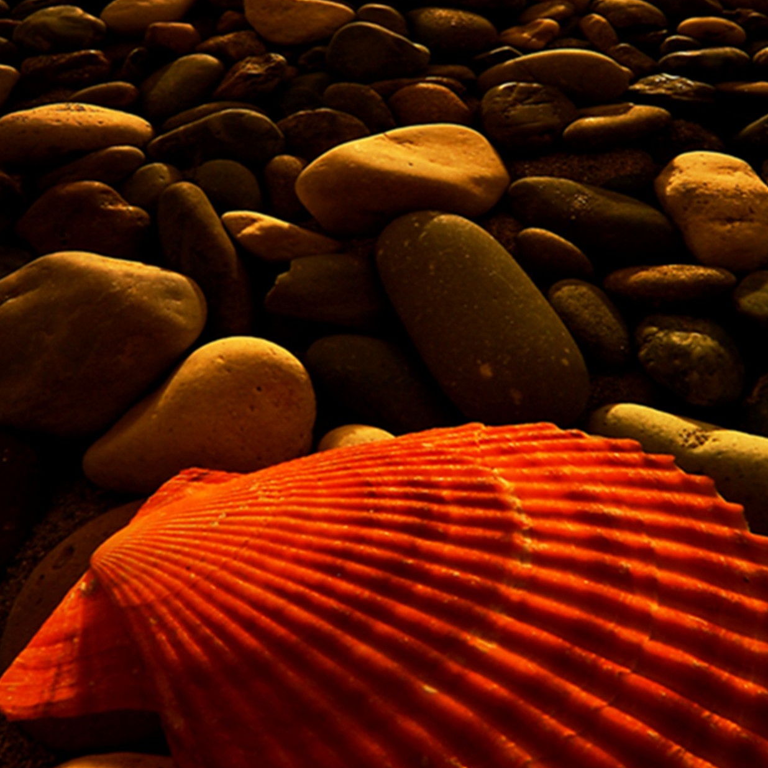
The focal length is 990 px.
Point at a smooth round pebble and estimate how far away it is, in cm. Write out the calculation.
Pixel: (211, 418)
Edge pixels: (84, 470), (310, 379)
Span in pixels = √((310 − 84)² + (470 − 379)²) = 244 px
Real span ≈ 3.1 cm
Depth = focal length × real span ÷ span in pixels = 990 × 3.1 ÷ 244 = 12.6 cm
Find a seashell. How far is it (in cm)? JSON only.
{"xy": [450, 680], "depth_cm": 8.5}
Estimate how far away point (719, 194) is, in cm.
15.8
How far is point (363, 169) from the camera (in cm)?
15.6
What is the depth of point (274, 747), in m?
0.08
